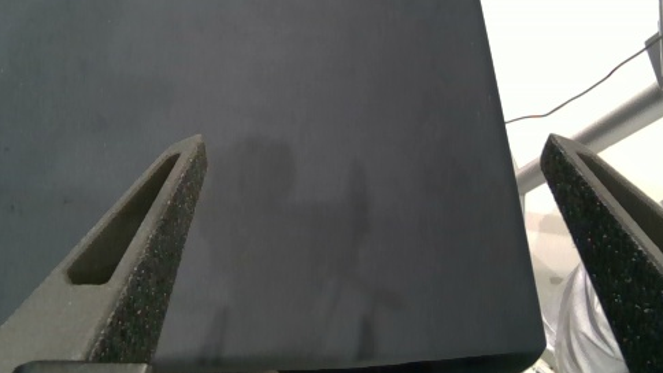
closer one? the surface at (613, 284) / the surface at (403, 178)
The surface at (613, 284).

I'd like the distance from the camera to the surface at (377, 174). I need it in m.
0.379 m.

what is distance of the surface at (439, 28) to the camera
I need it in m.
0.451 m.

